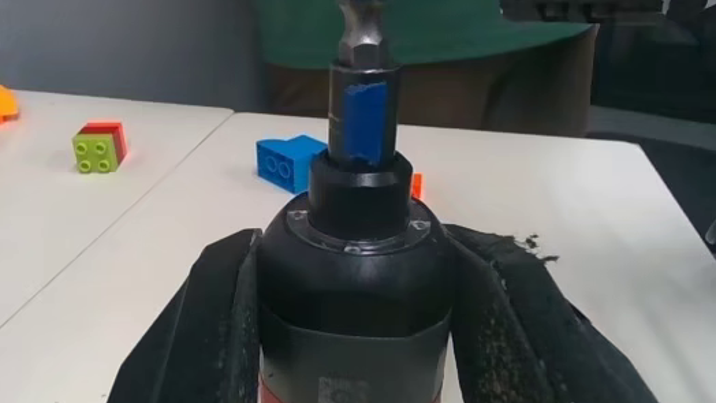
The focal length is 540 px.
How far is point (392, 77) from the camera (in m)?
0.076
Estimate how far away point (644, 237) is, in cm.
35.7
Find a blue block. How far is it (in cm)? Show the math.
Pixel: (283, 159)
Edges: (273, 184), (295, 137)
Apparent size = √((295 − 273)² + (184 − 137)²) = 52 px
Actual size ≈ 4.2 cm
Distance from the camera = focal length × actual size / apparent size = 540 × 4.2 / 52 = 43.6 cm
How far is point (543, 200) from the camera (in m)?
0.405
